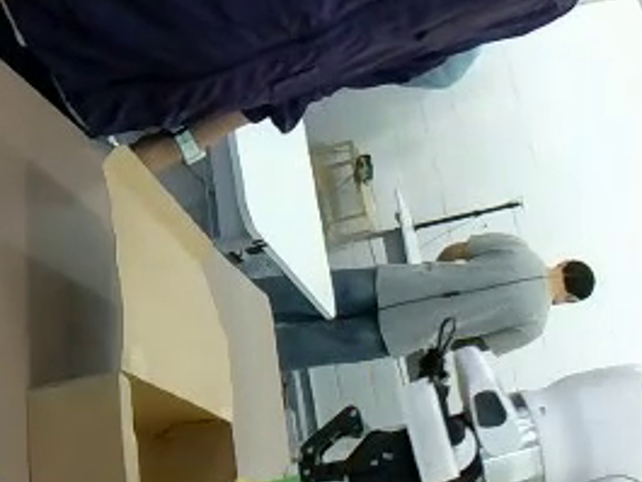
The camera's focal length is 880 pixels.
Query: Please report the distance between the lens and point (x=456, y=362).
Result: The camera is 72.0 centimeters from point (x=456, y=362).
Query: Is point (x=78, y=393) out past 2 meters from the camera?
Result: No.
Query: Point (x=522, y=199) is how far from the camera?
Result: Roughly 480.3 centimeters.
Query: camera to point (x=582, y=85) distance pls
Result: Estimated at 491.2 centimeters.
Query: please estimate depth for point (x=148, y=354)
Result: 68.1 centimeters, roughly.
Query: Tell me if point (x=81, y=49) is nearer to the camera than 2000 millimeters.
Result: Yes.
